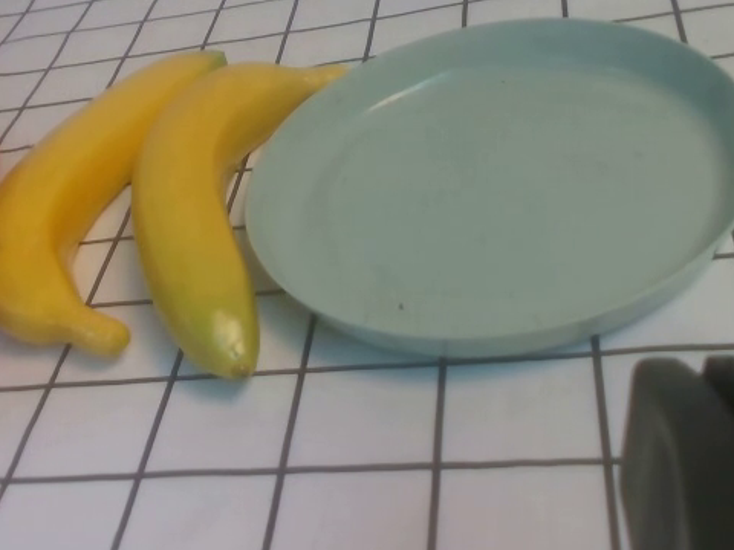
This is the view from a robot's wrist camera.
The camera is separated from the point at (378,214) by 34cm.
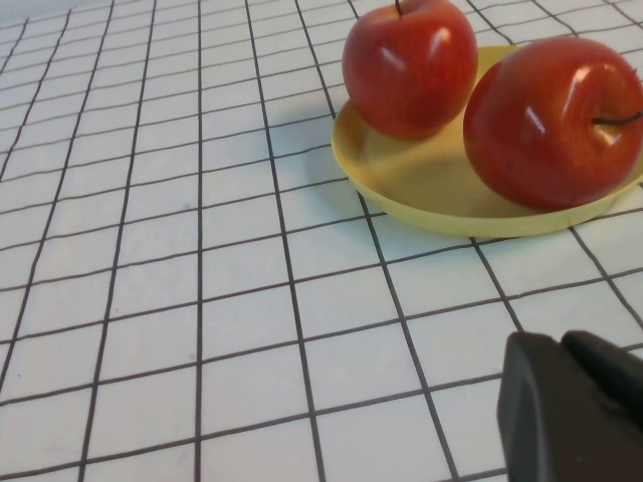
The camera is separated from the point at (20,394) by 28cm.
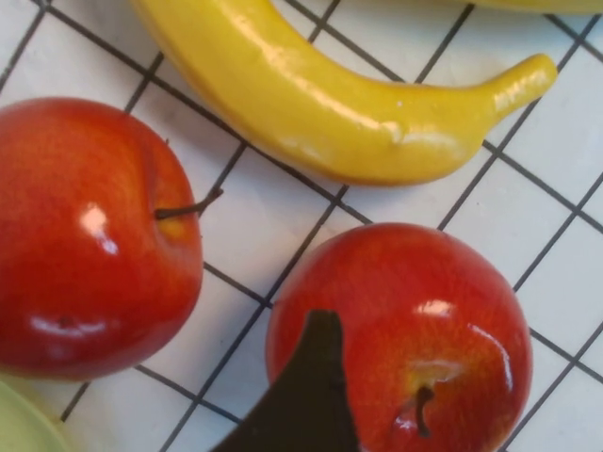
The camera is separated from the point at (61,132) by 15cm.
